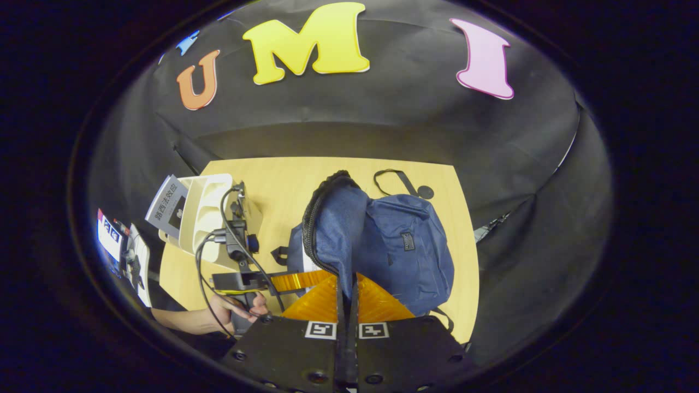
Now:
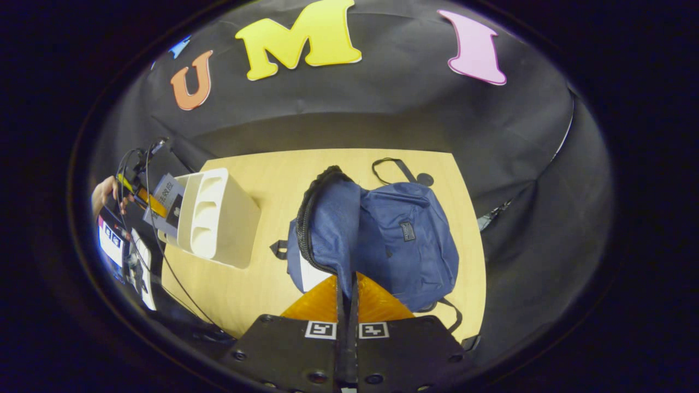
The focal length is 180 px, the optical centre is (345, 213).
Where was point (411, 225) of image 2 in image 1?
[411, 236]
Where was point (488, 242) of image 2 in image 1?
[485, 252]
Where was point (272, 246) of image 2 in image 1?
[273, 252]
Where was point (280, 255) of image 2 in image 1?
[281, 261]
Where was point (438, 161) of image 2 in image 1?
[440, 173]
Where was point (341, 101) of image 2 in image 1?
[347, 111]
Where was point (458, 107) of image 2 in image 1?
[463, 121]
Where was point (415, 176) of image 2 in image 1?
[416, 188]
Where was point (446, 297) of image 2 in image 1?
[441, 306]
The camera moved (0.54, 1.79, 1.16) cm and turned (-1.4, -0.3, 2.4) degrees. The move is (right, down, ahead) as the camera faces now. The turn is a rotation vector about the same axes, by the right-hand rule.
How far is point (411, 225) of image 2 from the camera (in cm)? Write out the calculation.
Match in image 1: (411, 236)
Lens distortion: small
With the camera's turn undone = (411, 236) rotated by (1.4, 0.3, -2.4) degrees = (413, 229)
Parallax in y = 229 − 225 = 4 px, too small to triangulate
Depth by eye ≈ 40.6 cm
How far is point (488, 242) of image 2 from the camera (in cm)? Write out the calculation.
Match in image 1: (485, 252)
Lens distortion: too large to triangulate
Depth by eye ≈ 93.1 cm
